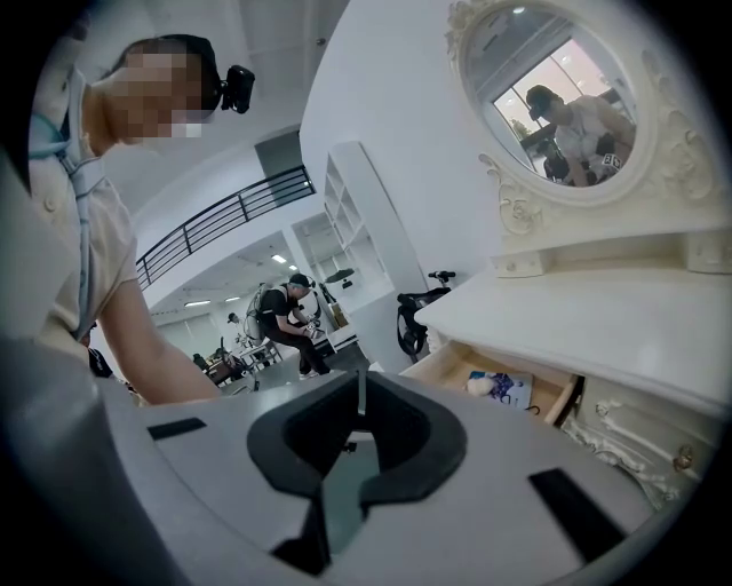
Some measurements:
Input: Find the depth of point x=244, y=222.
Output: 308.2 cm
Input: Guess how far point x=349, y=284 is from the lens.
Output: 278.5 cm
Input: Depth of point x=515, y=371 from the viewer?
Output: 30.3 cm
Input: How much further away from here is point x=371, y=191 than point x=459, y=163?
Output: 60.0 cm
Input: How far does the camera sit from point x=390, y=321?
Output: 116.7 cm
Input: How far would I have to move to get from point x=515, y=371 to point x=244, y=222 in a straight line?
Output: 428.4 cm
